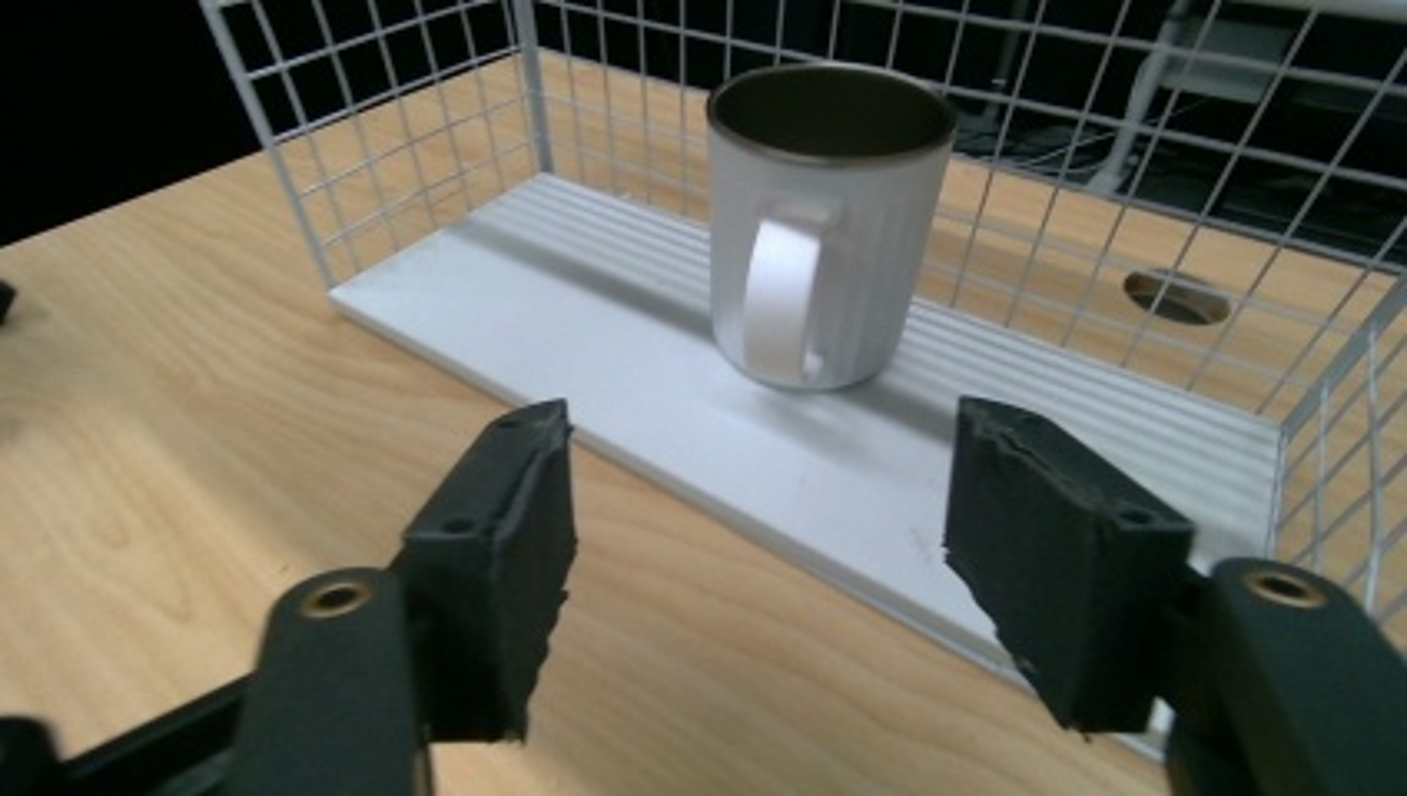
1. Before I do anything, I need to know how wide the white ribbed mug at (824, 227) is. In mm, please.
roughly 77mm
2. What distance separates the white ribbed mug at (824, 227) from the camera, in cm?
It's 22.2cm away.
